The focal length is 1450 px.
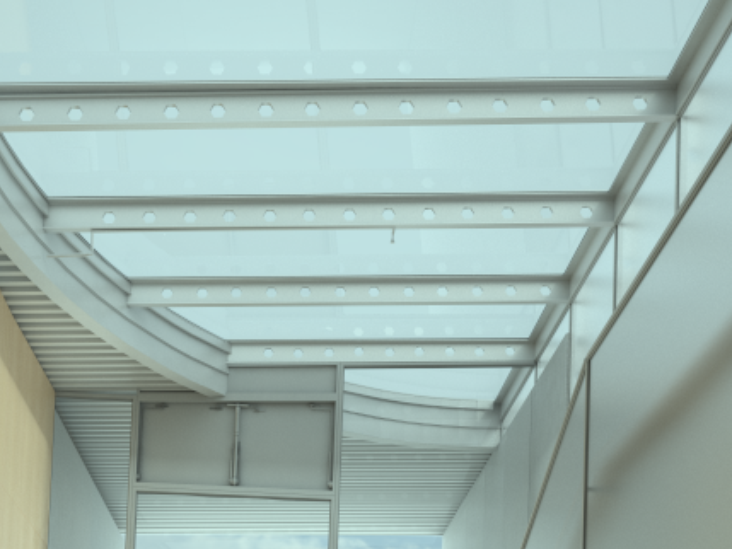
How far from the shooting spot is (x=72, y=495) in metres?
14.2

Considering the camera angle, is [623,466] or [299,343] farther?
[299,343]

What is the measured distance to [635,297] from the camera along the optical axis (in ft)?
12.3

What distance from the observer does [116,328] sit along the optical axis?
42.2 ft

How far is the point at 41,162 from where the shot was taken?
1095cm

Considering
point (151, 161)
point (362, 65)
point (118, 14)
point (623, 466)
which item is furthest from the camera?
point (151, 161)

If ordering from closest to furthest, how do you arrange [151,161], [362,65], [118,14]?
[118,14] → [362,65] → [151,161]

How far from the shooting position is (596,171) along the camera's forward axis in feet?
37.5

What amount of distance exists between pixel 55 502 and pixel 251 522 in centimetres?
193

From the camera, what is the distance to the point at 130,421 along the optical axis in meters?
14.5

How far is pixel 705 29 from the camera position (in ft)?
31.6

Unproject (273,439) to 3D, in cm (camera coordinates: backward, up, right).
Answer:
(-1457, -156, -90)

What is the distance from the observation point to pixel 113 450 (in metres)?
14.4

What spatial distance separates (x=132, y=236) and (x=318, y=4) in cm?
363

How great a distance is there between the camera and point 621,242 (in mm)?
11530

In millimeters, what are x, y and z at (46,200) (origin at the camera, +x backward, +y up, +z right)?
(-11510, 521, -2383)

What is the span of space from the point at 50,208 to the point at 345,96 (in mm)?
2729

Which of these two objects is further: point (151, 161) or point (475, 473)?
point (475, 473)

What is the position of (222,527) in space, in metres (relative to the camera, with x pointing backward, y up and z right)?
(-14.16, -2.37, -1.39)

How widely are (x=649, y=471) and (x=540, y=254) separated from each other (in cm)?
959

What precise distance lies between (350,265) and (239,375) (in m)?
2.30

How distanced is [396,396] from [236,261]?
8.81ft
